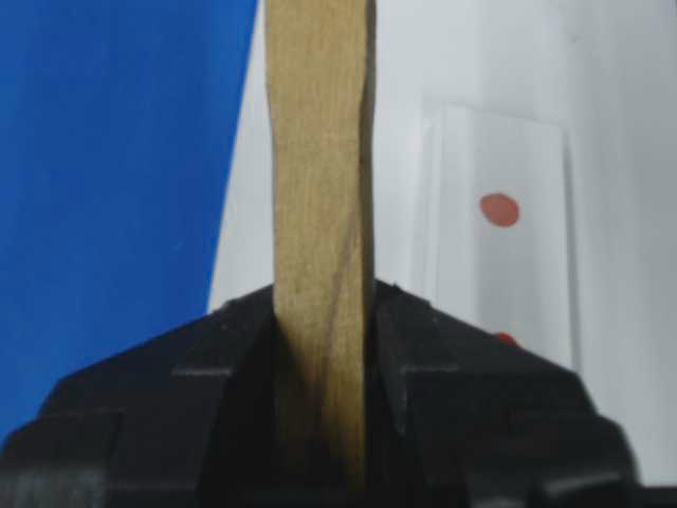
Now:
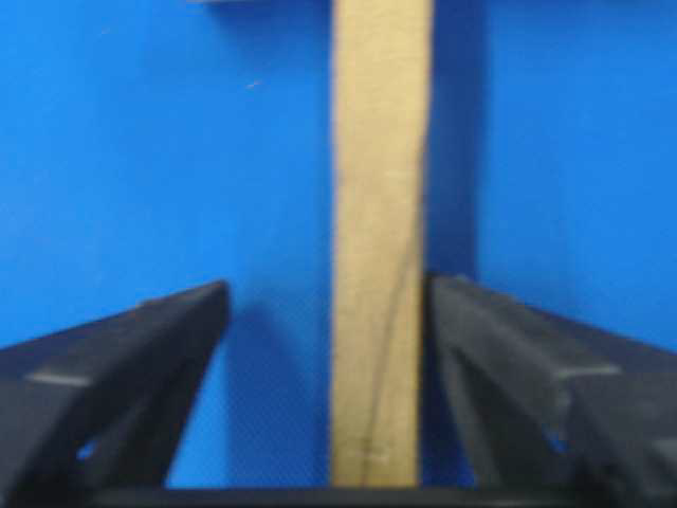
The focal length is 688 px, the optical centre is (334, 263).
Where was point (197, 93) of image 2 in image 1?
out of view
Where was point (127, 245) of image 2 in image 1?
out of view
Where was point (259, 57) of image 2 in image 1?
out of view
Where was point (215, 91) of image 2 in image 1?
out of view
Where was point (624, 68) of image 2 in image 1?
[103, 252]
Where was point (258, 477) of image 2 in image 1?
out of view
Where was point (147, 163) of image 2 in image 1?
out of view
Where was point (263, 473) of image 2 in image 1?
out of view
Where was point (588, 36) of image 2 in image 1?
[88, 228]
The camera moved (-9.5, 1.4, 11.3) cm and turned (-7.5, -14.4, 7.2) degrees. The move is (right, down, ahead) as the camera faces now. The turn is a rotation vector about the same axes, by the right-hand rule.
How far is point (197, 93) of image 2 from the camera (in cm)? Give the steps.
In image 1: out of view, so can't triangulate
Estimated depth ≈ 17.9 cm
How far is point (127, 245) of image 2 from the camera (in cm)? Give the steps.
In image 1: out of view, so can't triangulate
Estimated depth ≈ 17.2 cm
